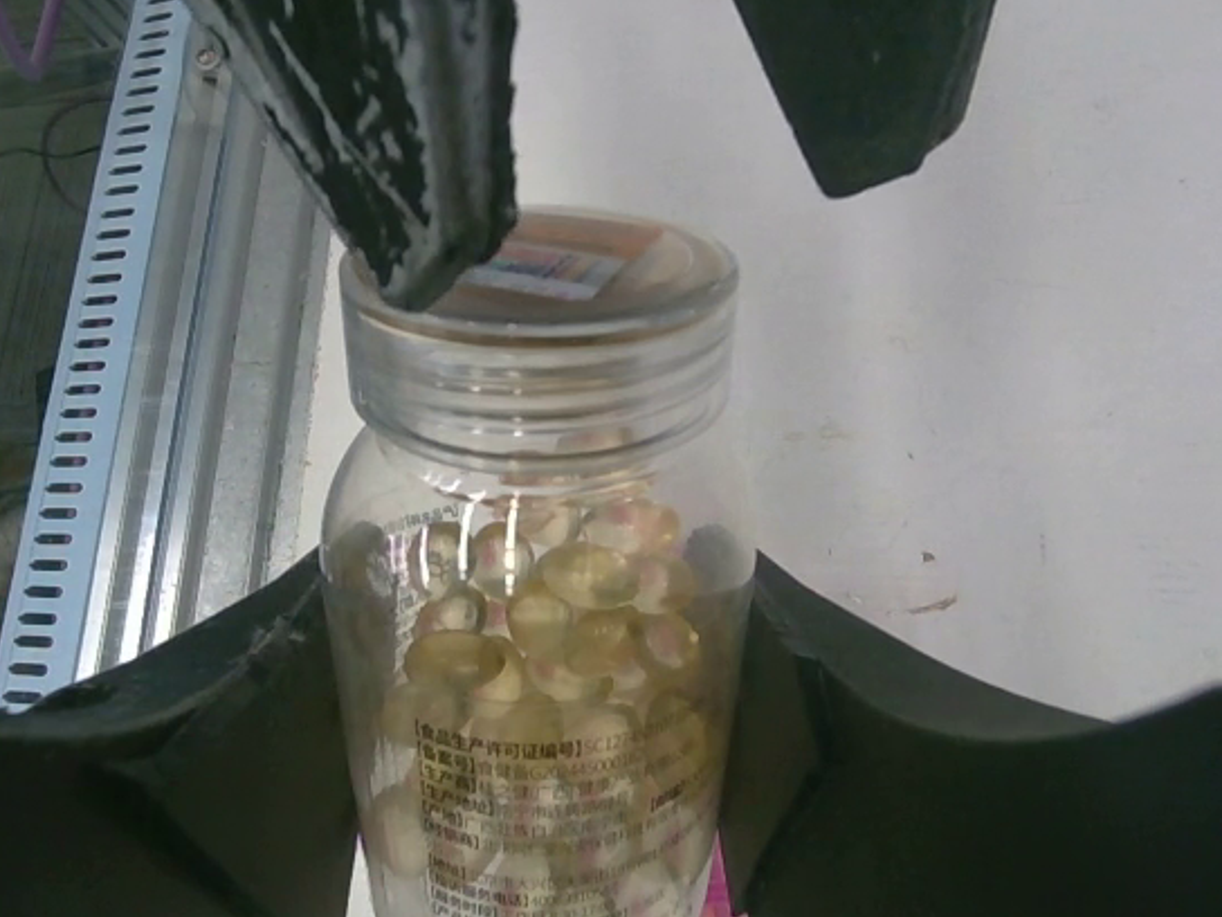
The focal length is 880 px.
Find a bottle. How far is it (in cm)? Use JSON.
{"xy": [537, 551], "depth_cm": 8.1}
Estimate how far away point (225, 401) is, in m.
0.367
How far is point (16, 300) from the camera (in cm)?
139.7
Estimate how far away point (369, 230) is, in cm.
6.2
